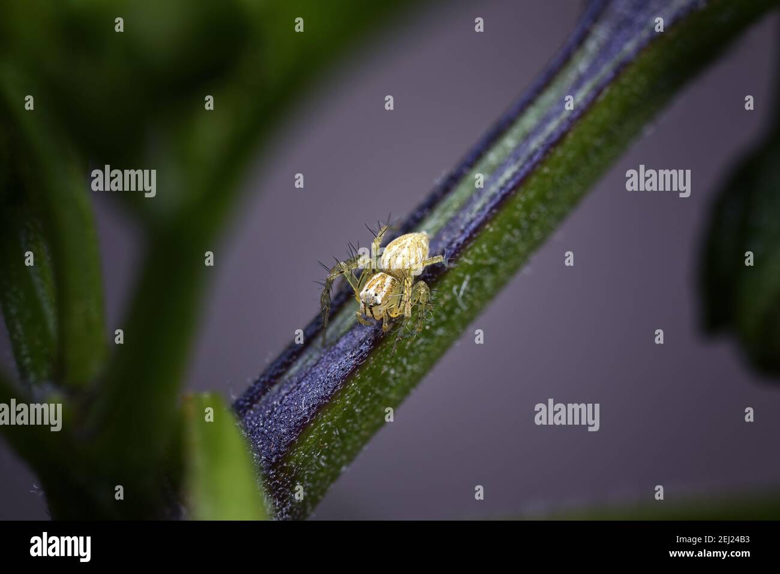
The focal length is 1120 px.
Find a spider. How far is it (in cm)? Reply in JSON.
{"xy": [385, 280], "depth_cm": 8.8}
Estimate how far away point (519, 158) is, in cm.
8.0
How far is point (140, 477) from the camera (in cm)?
7.2
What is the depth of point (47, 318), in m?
0.075
